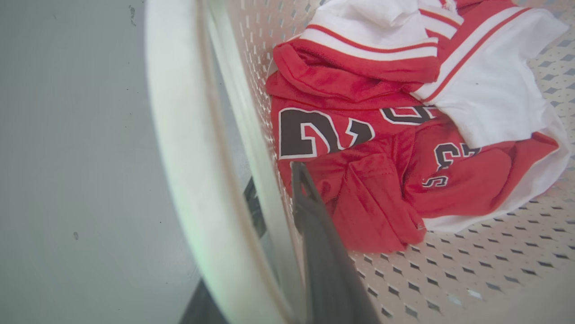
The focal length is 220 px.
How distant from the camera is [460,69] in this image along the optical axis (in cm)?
17.6

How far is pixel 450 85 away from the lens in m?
0.180

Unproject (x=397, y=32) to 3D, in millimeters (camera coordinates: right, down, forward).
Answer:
(91, -100, 177)

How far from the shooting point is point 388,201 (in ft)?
0.618

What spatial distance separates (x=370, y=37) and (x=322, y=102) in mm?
65

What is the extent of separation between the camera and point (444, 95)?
18.2cm

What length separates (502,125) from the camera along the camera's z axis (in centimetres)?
18.1

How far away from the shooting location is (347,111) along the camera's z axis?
18.3 cm

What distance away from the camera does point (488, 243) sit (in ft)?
0.579

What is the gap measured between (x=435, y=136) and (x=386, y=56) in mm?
84

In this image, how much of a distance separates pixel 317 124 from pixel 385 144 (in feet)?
0.226

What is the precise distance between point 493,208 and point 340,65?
0.599 feet

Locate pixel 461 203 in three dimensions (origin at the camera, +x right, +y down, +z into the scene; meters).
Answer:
(0.154, 0.042, 0.189)

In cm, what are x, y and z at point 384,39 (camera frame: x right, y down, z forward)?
(8.0, -9.4, 17.8)

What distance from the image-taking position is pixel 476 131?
0.181 m

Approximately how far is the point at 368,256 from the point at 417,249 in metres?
0.042

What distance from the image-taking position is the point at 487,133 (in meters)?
0.182

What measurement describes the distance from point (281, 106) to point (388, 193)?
0.384 feet
